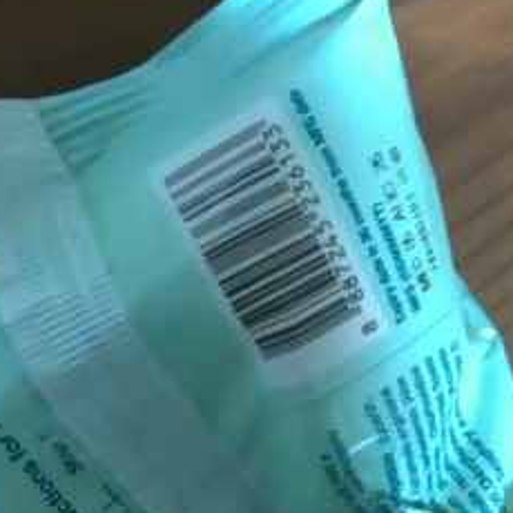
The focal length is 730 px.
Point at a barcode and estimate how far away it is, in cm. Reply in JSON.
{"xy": [244, 195], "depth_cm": 9.4}
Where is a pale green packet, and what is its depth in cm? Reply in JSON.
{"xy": [161, 391], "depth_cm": 9.6}
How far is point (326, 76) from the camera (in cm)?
9.5
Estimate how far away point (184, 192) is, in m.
0.093
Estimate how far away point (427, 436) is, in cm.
10.3
